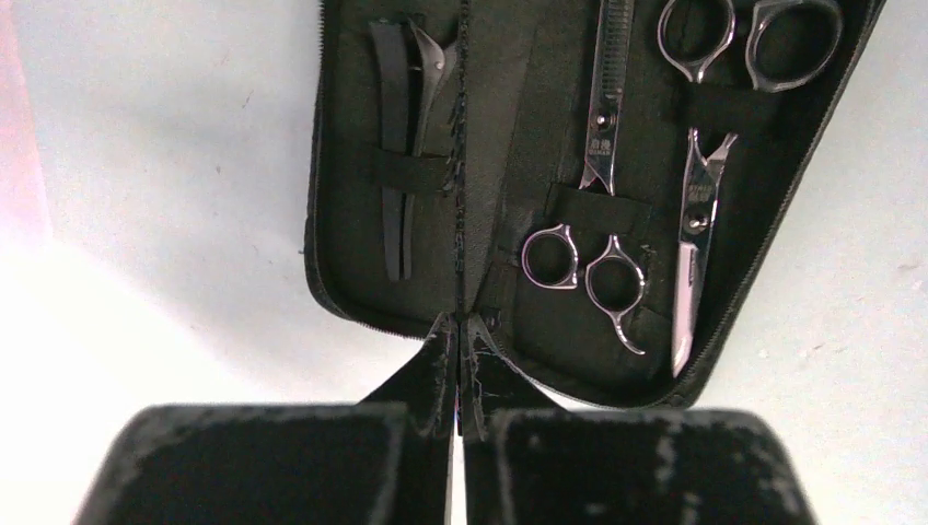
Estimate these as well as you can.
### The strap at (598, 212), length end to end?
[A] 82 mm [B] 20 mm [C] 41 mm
C

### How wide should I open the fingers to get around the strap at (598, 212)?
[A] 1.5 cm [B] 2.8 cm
A

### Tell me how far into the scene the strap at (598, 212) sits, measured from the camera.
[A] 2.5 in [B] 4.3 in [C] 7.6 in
C

